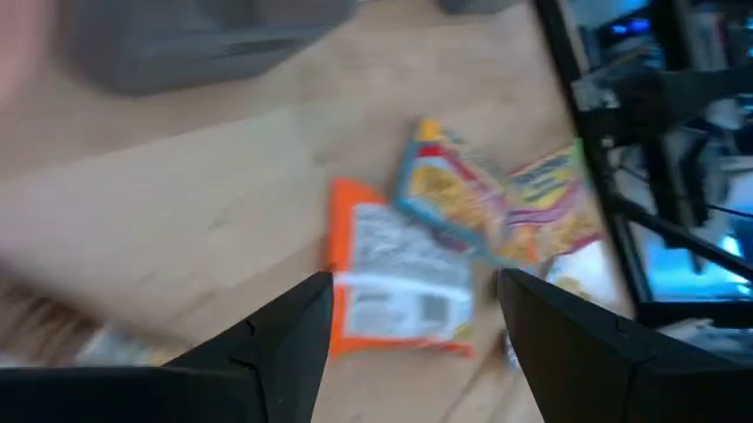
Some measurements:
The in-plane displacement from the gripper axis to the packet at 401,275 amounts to 1 centimeter right and 8 centimeters down.
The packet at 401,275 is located 17 centimeters from the end effector's fingertips.
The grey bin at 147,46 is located 14 centimeters from the end effector's fingertips.
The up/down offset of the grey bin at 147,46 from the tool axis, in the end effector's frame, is 7 centimeters up.
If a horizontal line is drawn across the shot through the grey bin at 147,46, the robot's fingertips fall below it.
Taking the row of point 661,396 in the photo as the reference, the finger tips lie above it.
